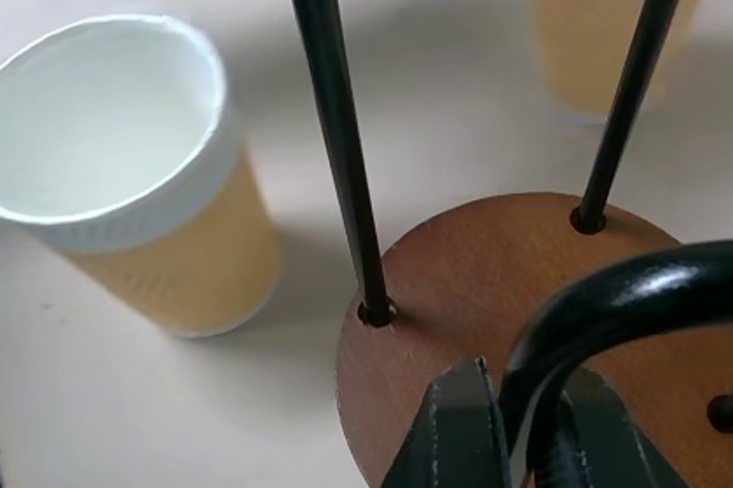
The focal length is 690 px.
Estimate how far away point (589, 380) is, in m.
0.083
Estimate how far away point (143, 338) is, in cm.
25.2
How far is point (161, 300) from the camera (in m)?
0.220
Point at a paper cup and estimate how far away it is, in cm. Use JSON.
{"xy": [98, 142], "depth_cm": 22.8}
